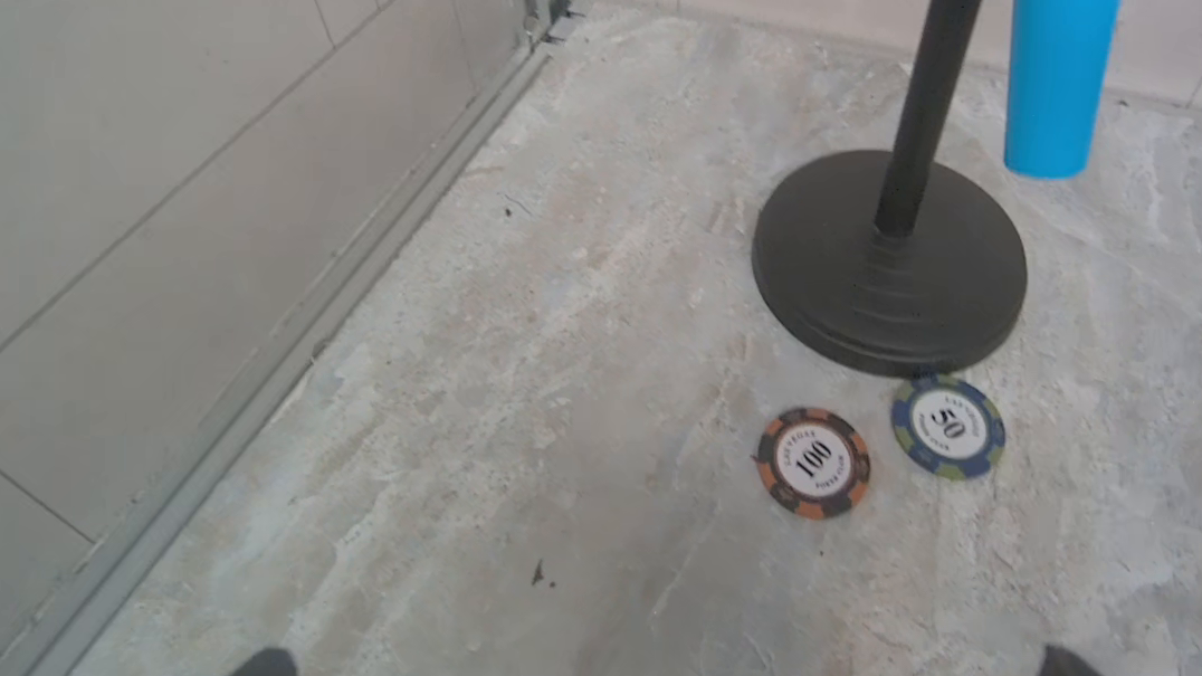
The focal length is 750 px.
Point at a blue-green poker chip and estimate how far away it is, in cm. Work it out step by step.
Location: (947, 424)
Edge pixels: (926, 470), (969, 384)
Size in pixels = √((969 − 926)² + (470 − 384)²) = 96 px
Physical size ≈ 3.7 cm
Depth = focal length × physical size / size in pixels = 750 × 3.7 / 96 = 28.9 cm
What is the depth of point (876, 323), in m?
0.290
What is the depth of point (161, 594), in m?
0.247
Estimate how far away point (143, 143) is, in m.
0.290
